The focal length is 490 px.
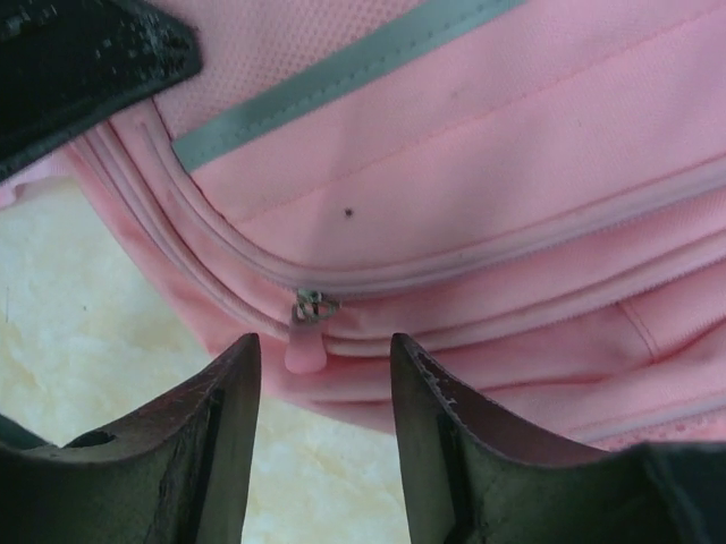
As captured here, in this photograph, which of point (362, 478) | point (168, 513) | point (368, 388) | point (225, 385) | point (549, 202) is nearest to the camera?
point (168, 513)

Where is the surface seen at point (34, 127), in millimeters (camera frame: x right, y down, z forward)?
(-71, -31, 102)

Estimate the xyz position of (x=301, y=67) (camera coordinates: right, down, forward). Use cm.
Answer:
(-1.5, -4.9, 11.6)

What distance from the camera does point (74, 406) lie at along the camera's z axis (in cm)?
25.3

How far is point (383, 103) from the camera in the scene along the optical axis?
116 millimetres

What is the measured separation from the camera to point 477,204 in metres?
0.124

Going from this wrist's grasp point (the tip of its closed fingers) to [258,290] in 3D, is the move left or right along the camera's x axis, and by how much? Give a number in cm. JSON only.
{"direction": "left", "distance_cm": 2.1}

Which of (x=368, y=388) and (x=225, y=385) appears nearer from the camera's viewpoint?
(x=225, y=385)

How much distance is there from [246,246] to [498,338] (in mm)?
79

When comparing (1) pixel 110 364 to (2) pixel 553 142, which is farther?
(1) pixel 110 364

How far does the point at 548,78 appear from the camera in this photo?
0.112 meters

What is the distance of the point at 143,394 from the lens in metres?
0.247

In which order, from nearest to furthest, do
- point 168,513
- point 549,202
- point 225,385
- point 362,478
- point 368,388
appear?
1. point 168,513
2. point 225,385
3. point 549,202
4. point 368,388
5. point 362,478

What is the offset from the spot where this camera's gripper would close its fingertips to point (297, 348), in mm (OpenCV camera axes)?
(-9, 2, 4)

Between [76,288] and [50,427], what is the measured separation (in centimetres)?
7.9

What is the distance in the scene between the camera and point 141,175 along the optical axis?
141 millimetres

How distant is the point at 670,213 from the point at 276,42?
107 mm

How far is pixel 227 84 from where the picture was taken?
0.120 m

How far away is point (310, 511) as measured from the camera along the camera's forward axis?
23.4cm

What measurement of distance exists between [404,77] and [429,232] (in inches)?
1.51

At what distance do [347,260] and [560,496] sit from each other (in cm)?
9.5

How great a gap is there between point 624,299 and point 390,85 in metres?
0.092

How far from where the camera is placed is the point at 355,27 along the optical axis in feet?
0.366

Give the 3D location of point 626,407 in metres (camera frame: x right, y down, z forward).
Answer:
(0.071, 0.037, 0.135)

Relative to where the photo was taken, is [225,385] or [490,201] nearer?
[225,385]

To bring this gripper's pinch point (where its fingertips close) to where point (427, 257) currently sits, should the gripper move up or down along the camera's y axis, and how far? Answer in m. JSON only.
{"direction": "up", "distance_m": 0.025}

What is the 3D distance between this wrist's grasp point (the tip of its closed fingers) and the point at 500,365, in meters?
0.053
